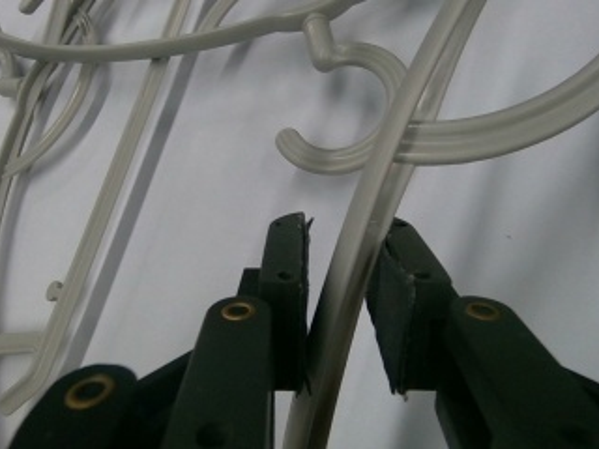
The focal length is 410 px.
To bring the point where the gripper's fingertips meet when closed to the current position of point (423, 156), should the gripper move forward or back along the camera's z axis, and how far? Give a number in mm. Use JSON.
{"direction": "back", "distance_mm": 26}

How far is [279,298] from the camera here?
0.078m

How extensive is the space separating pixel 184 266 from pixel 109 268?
0.045 meters

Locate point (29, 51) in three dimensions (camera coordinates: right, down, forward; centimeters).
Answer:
(-15.9, -10.2, 23.5)

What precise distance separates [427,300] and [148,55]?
21.0 centimetres

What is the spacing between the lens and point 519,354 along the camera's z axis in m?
0.060

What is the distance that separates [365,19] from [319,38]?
4.4 cm

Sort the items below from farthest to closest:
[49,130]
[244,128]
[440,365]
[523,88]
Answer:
1. [49,130]
2. [244,128]
3. [523,88]
4. [440,365]

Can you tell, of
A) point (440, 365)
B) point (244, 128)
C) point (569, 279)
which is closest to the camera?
point (440, 365)

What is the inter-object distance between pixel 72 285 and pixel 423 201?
0.173 meters

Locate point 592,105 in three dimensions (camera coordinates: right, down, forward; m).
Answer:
(0.057, -0.023, 0.078)

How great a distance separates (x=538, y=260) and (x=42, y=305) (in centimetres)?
24.3

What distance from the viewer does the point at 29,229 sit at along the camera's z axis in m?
0.237

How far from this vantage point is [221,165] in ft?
0.702

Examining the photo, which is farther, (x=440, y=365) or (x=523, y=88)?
(x=523, y=88)

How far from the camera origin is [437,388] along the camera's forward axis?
0.254ft

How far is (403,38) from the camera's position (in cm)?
20.7

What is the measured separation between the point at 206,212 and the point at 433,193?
4.34 inches

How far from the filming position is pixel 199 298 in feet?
0.639

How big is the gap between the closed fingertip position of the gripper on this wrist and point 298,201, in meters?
0.085

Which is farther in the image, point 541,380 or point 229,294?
point 229,294

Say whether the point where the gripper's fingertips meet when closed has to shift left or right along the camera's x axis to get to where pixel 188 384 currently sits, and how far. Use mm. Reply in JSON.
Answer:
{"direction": "left", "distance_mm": 24}

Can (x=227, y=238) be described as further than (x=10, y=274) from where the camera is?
No

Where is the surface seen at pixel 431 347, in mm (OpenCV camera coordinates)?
(25, 23, 77)

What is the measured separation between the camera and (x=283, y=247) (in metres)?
0.092

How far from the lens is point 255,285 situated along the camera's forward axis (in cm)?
8.9

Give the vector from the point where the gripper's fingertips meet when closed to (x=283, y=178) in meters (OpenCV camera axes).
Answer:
(-0.017, -0.030, 0.088)
